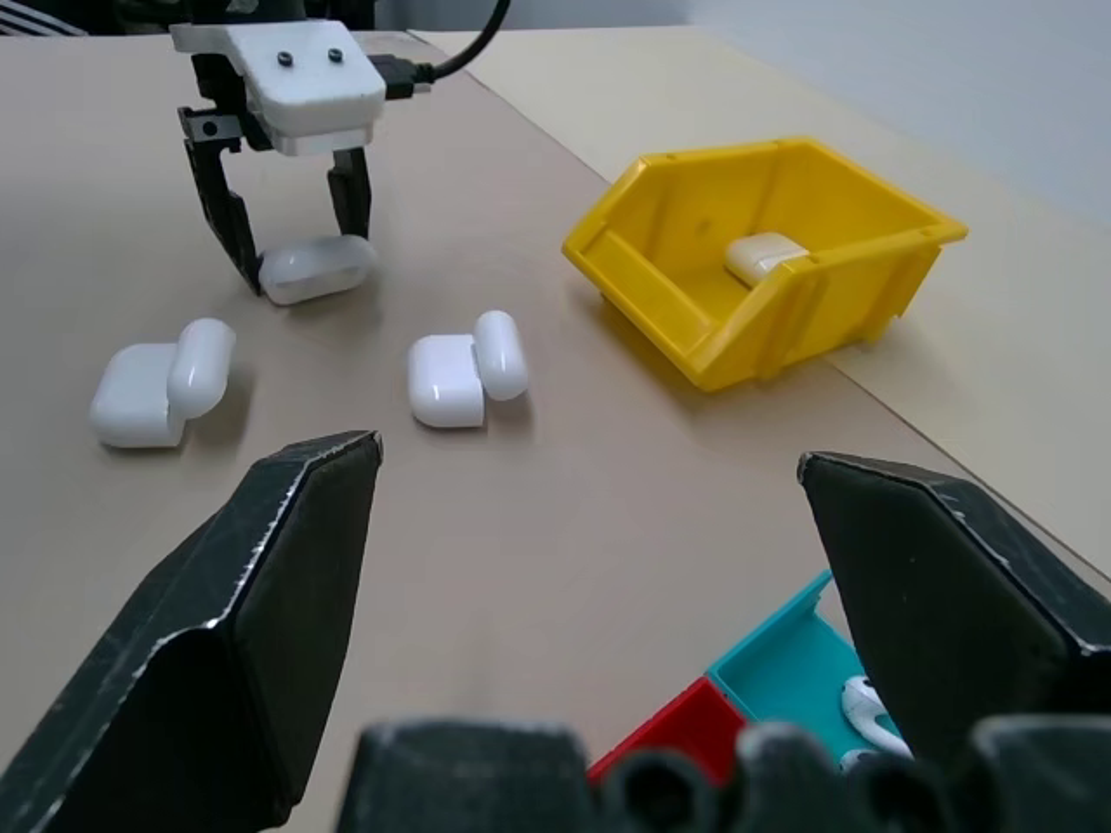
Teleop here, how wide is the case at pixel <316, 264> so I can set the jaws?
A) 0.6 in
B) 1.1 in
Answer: B) 1.1 in
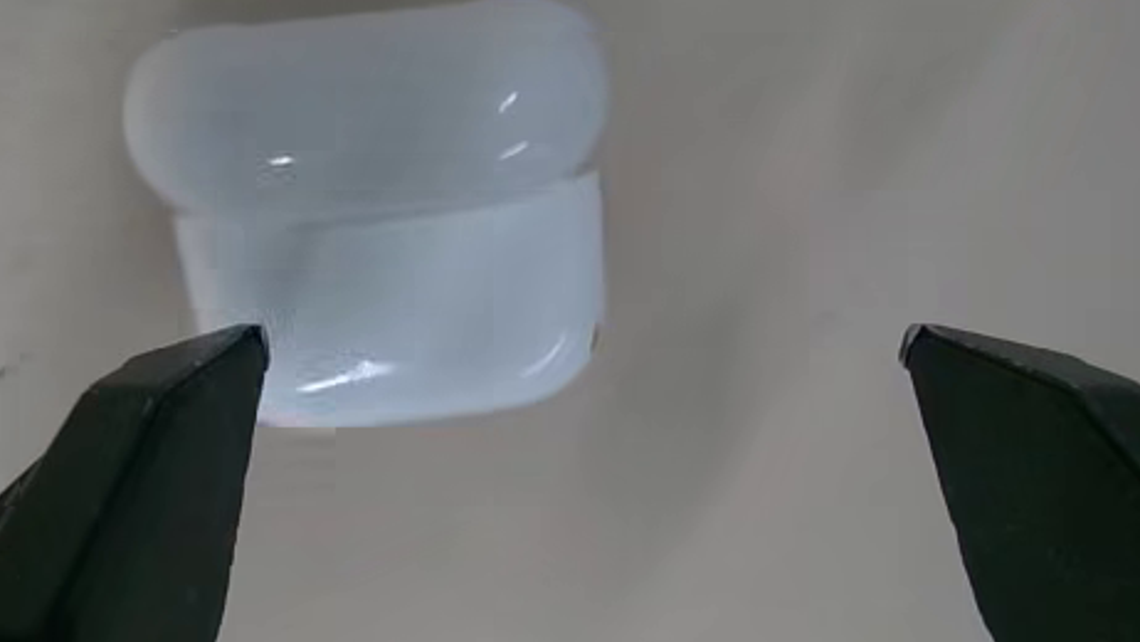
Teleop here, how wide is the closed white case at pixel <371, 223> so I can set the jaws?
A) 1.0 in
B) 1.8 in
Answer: B) 1.8 in
